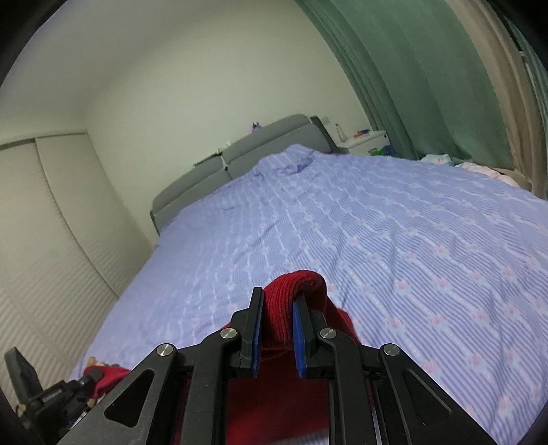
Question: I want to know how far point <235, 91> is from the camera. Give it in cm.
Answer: It's roughly 171.9 cm from the lens.

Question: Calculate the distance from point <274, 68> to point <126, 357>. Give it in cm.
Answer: Approximately 240.6 cm.

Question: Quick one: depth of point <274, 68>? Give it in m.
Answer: The camera is 1.624 m from point <274, 68>.

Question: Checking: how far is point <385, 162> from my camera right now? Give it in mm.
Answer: Close to 719 mm.

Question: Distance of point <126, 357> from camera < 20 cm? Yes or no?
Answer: no

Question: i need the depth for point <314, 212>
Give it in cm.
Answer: Its depth is about 63.1 cm.

